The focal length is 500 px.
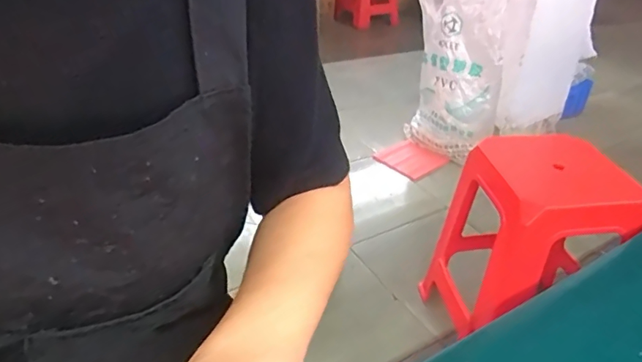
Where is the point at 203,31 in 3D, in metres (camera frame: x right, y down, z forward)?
(-0.052, -0.068, 0.232)

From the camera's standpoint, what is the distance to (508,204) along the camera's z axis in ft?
2.881

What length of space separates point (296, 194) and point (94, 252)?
0.456 ft

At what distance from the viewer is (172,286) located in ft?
0.894

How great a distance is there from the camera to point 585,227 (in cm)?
83.1

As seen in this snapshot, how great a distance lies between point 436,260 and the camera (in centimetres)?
116.8

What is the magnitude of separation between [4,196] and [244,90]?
0.366ft

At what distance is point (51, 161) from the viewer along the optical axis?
0.189 metres

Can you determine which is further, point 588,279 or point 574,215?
point 574,215

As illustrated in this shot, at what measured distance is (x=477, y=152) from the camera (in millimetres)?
1006

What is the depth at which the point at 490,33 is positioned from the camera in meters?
1.610

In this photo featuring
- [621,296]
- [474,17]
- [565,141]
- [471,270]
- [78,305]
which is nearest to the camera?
[78,305]

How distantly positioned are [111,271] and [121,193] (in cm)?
4.4

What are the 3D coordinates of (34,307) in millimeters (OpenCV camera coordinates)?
(-121, 54, 230)

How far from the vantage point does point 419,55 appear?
256.1cm

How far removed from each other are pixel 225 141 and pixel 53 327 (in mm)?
115

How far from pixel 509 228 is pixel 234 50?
75.6 cm

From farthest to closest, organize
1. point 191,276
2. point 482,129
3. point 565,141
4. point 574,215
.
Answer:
point 482,129 → point 565,141 → point 574,215 → point 191,276

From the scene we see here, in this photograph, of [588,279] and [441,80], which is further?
[441,80]

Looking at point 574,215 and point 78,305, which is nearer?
point 78,305

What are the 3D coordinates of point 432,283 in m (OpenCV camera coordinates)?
(0.289, 0.264, 1.253)

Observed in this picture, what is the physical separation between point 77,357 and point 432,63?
1698 millimetres

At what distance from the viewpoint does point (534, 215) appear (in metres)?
0.844
